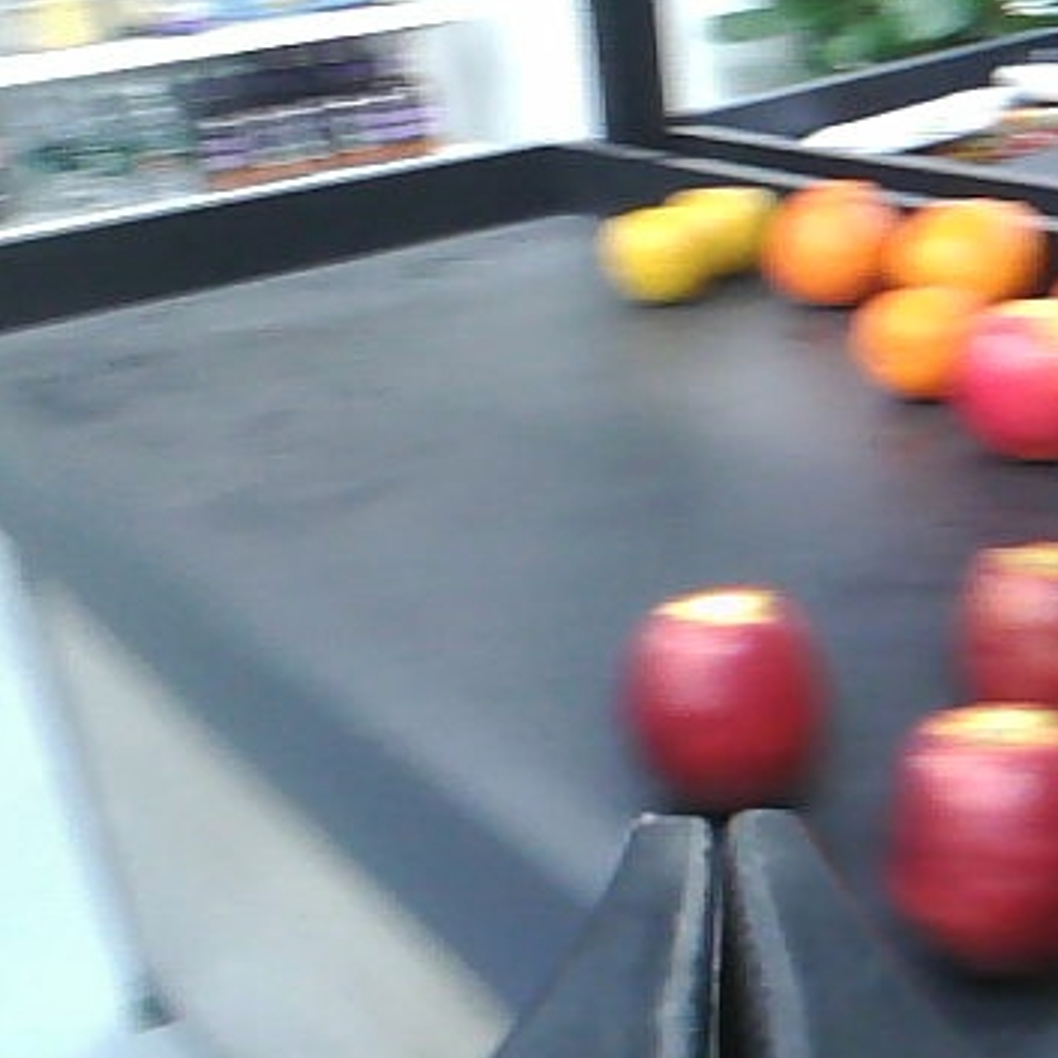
The estimated width of the apple located at (723, 684) is 7.8 cm.
The estimated depth of the apple located at (723, 684) from the camera is 54.3 cm.
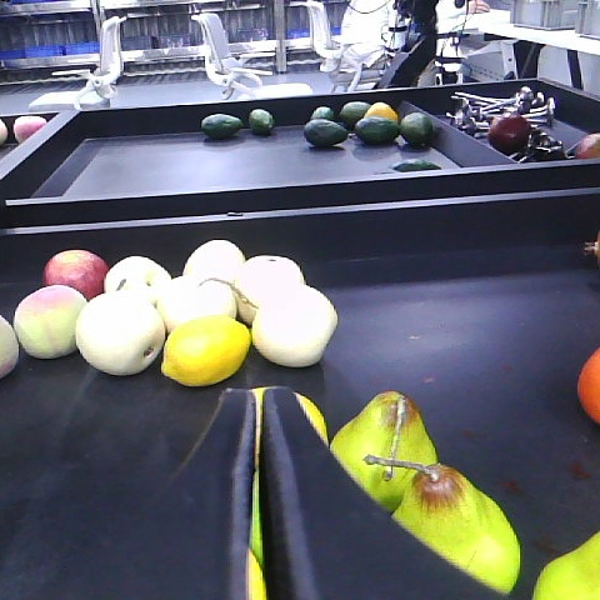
The estimated width of the lemon located at (208, 346) is 8.1 cm.
The estimated depth of the apple located at (119, 325) from the camera is 59.8 cm.
